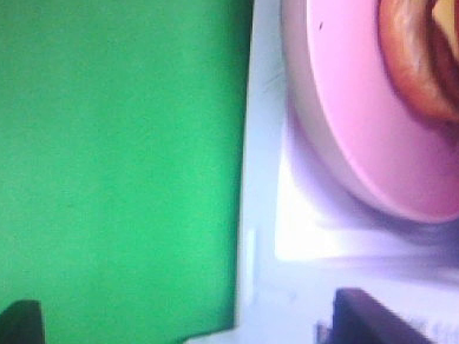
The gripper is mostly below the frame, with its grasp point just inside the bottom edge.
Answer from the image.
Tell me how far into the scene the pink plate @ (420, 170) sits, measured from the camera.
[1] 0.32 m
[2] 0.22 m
[1] 0.32 m
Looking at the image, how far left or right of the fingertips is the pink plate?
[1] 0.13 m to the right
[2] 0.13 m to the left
[1] 0.13 m to the right
